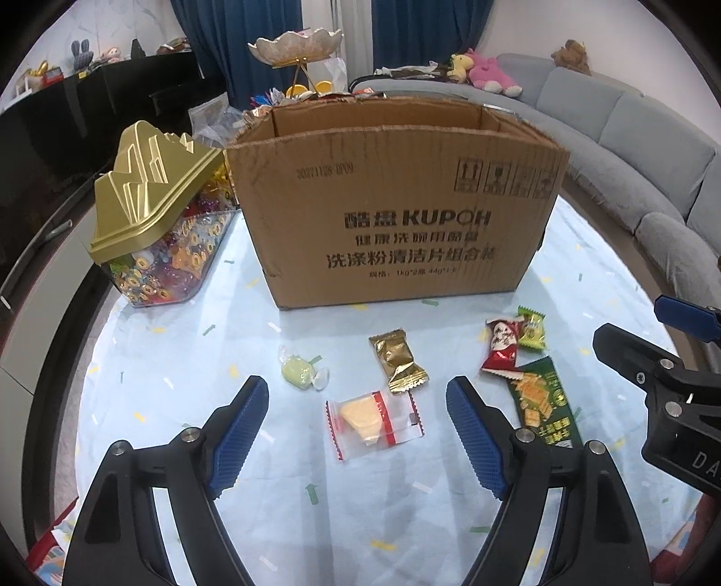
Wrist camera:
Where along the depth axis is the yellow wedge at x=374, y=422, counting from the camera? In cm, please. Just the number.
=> 17.0
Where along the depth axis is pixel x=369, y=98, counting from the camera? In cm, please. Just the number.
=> 22.0
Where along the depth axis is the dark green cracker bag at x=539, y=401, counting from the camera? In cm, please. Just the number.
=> 16.5
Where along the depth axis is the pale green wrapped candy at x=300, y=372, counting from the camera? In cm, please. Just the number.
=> 19.5
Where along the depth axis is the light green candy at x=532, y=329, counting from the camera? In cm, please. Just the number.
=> 20.2
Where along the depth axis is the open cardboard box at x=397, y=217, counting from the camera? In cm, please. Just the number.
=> 17.3
